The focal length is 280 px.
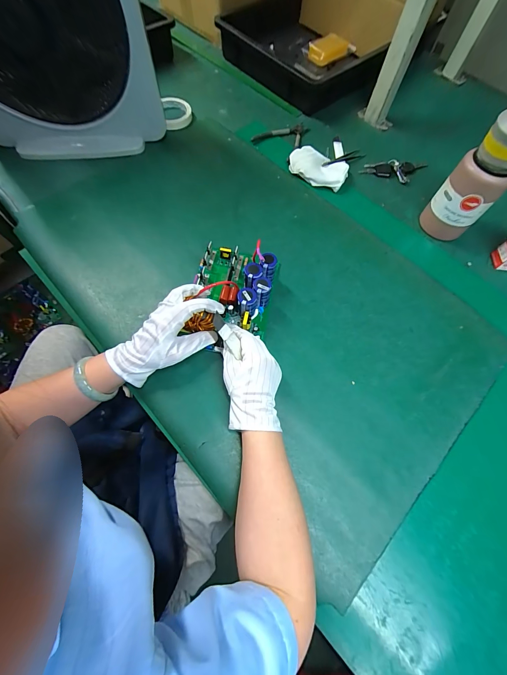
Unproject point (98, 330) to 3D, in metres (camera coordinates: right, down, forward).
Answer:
(-0.247, -0.011, 0.440)

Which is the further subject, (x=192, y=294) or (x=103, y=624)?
(x=192, y=294)

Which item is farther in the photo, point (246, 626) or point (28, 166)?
point (28, 166)

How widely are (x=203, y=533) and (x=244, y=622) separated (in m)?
0.241

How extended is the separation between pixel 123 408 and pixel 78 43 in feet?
2.259

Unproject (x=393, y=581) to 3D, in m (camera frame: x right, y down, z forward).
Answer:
(0.173, 0.301, 0.341)

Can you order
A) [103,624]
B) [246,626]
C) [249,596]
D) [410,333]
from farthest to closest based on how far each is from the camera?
1. [410,333]
2. [249,596]
3. [246,626]
4. [103,624]

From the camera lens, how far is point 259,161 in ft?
1.937

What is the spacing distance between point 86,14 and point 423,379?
76.5 cm

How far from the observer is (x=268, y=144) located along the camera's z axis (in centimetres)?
62.6

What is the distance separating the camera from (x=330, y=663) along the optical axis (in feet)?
2.585

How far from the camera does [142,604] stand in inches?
7.63

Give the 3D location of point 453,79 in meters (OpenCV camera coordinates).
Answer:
(0.560, -0.724, 0.775)

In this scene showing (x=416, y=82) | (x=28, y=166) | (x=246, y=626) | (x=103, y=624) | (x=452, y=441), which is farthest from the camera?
(x=416, y=82)

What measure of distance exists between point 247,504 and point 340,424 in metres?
0.174

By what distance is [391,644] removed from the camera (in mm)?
316

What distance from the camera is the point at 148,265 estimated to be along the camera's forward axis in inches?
19.85

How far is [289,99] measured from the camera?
687 millimetres

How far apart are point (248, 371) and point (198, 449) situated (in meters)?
0.134

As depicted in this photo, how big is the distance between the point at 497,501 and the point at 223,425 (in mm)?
389

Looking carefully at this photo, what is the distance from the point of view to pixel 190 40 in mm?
718

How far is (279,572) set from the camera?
0.285 m

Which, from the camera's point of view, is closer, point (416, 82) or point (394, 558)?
point (394, 558)
